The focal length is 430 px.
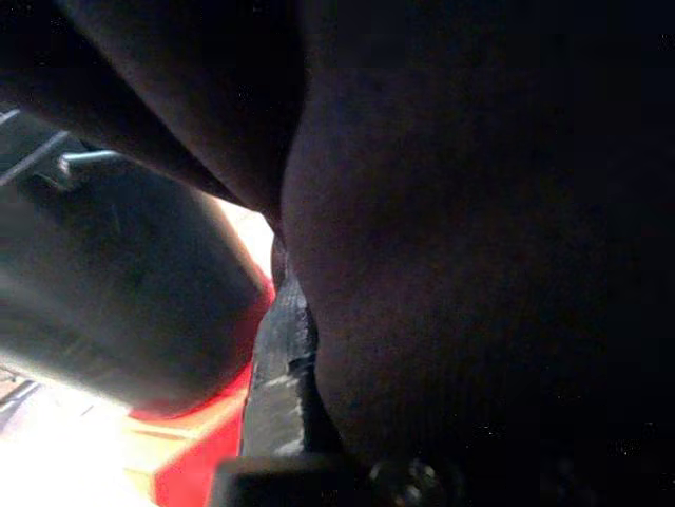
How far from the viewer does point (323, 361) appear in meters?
0.061

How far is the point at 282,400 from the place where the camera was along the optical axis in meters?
0.062

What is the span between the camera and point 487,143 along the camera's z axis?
6.1cm

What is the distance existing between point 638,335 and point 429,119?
0.041 m

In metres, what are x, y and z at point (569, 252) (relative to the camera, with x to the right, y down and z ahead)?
(0.032, 0.001, 0.059)

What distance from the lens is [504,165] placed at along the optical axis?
61 millimetres

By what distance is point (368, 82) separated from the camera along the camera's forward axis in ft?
0.205

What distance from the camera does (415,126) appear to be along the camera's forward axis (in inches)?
2.47

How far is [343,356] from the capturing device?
59 millimetres

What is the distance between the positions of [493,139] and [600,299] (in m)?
0.026

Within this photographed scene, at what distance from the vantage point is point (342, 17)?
6.1cm

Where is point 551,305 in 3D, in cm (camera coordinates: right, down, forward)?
(3.0, 0.8, 6.1)

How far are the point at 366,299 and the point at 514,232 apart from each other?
2.4 cm

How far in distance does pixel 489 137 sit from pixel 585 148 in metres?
0.012

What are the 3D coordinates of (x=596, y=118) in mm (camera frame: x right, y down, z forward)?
(33, -16, 54)

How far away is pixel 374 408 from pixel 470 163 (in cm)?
3.8

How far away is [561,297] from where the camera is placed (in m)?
0.060

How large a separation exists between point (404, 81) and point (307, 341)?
41 millimetres
